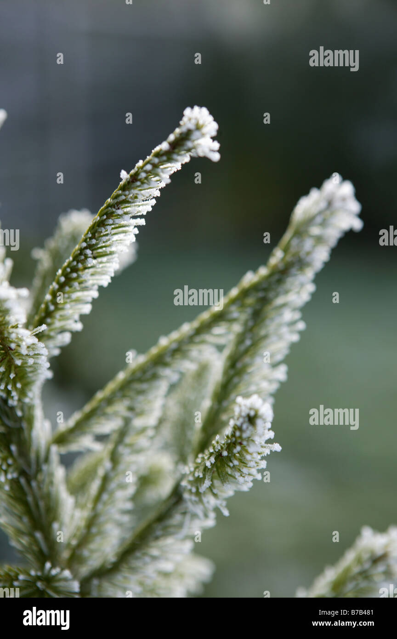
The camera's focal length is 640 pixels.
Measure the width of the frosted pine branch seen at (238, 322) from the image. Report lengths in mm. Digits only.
30

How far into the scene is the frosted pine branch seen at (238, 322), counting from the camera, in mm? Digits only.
208

